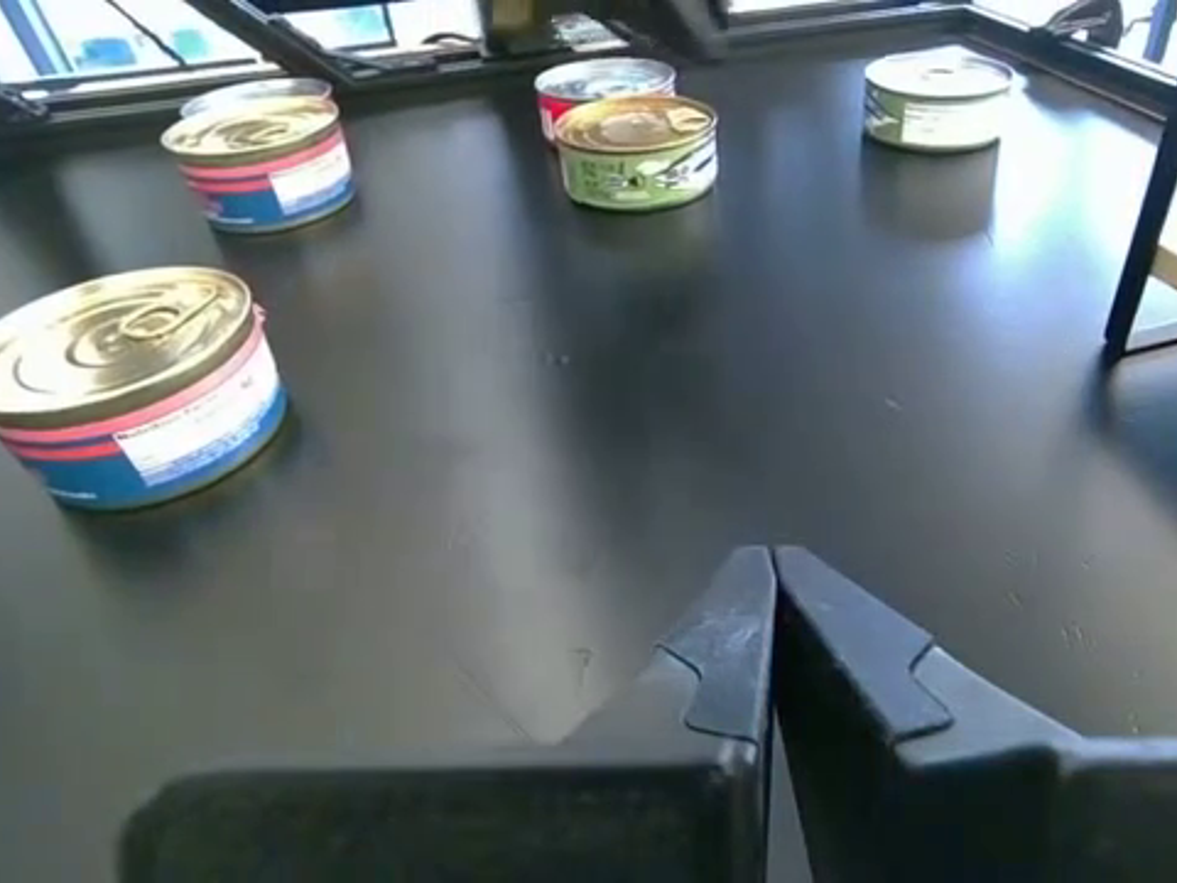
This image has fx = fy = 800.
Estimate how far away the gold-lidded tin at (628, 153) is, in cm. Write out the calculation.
True span ≈ 8.1 cm
Opposite edges: (560, 153), (714, 153)
Apparent span = 714 - 560 = 154 px
Distance = focal length × true span / apparent span = 800 × 8.1 / 154 = 42.1 cm
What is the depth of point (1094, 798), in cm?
3.5
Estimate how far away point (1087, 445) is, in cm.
26.3
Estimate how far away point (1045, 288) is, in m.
0.343
